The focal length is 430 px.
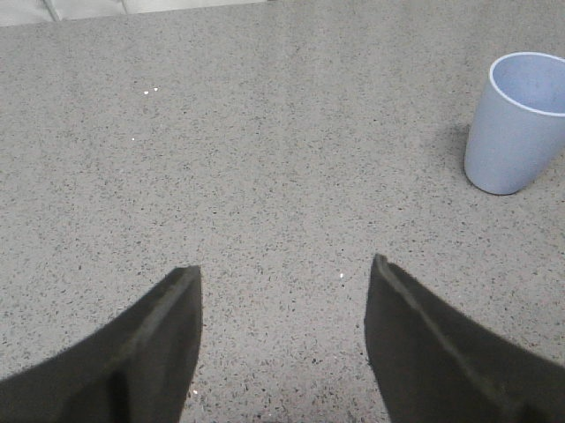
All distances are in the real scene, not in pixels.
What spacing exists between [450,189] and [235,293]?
0.215m

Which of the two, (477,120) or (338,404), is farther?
(477,120)

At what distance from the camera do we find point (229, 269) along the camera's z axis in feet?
1.140

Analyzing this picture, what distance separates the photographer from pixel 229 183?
0.405 meters

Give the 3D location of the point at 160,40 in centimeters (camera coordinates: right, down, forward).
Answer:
(-15.8, -19.4, 56.0)

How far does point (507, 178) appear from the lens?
367 millimetres

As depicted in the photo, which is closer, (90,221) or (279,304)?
(279,304)

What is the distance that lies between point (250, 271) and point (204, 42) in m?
0.339

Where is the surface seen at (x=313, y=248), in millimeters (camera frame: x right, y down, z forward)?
(25, 47, 358)

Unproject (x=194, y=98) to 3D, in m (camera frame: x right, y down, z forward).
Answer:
(-0.099, -0.105, 0.486)

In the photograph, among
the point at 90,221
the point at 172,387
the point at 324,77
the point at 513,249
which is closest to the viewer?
the point at 172,387

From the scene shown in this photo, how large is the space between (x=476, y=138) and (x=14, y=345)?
390mm

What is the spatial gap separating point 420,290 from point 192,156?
14.04 inches

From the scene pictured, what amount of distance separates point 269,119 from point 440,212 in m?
0.197

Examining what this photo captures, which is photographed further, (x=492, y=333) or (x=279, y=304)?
(x=279, y=304)

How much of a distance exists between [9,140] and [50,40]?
18.4cm

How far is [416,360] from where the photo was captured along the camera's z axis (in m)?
0.088

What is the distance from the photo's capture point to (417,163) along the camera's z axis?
418 millimetres

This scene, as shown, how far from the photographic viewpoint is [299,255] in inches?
13.97

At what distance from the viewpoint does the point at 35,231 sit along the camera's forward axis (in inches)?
14.69

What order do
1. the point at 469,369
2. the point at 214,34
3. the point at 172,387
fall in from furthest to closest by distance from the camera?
the point at 214,34, the point at 172,387, the point at 469,369

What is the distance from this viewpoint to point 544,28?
0.568 meters

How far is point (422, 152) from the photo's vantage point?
427mm
